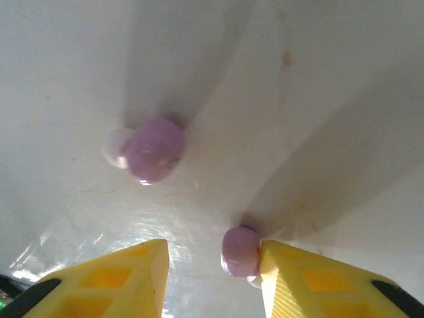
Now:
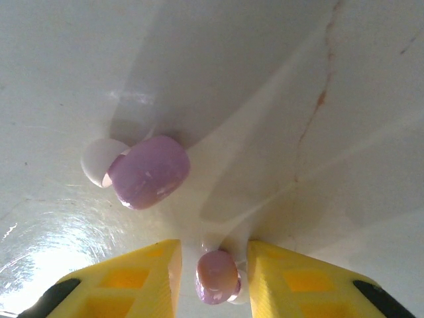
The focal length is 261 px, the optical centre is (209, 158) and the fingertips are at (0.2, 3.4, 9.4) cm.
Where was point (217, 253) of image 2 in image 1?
[238, 228]
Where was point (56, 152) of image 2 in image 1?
[91, 146]
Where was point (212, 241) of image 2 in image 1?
[234, 217]
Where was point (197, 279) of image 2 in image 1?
[221, 256]
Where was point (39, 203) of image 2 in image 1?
[90, 193]
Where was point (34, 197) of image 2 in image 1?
[85, 188]
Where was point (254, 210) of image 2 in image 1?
[263, 182]
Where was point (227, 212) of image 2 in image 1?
[238, 186]
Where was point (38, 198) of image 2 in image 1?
[89, 189]
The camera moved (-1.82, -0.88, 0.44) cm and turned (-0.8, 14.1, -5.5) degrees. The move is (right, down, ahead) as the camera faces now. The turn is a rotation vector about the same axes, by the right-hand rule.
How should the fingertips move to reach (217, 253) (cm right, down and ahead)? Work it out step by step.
In image 1: (238, 228)
Lens distortion: small
Corrected for the turn = (238, 228) rotated by (0.8, -14.1, 5.5) degrees = (167, 224)
Disparity in x = 167 - 217 = -50 px
Pixels from centre = 167 - 209 = -42 px
Depth = (focal length · move right - pixels from centre · move ahead) / disparity = (261 · (-1.82) - (-42) · 0.44) / (-50) = (-475.02 - (-18.48)) / (-50) = -456.54 / (-50) = 9.1 cm
Right of the camera = (x - centre x) · depth / focal length = (217 - 209) · 9.1 / 261 = 0.3 cm
Down from the camera = (y - centre y) · depth / focal length = (253 - 158) · 9.1 / 261 = 3.3 cm
From the fingertips = (right, down, depth) - fingertips = (0.3, 3.3, 9.1) - (0.2, 3.4, 9.4) = (0.1, -0.1, -0.3) cm
If I closed now, would that point be between the fingertips? yes
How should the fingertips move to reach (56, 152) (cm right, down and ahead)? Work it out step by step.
In image 1: (91, 146)
Lens distortion: small
Corrected for the turn = (91, 146) rotated by (0.8, -14.1, 5.5) degrees = (4, 124)
Disparity in x = 4 - 56 = -52 px
Pixels from centre = 4 - 209 = -205 px
Depth = (focal length · move right - pixels from centre · move ahead) / disparity = (261 · (-1.82) - (-205) · 0.44) / (-52) = (-475.02 - (-90.2)) / (-52) = -384.82 / (-52) = 7.4 cm
Right of the camera = (x - centre x) · depth / focal length = (56 - 209) · 7.4 / 261 = -4.3 cm
Down from the camera = (y - centre y) · depth / focal length = (152 - 158) · 7.4 / 261 = -0.2 cm
From the fingertips = (right, down, depth) - fingertips = (-4.3, -0.2, 7.4) - (0.2, 3.4, 9.4) = (-4.5, -3.6, -2.0) cm
If I closed now, would that point be between the fingertips? no
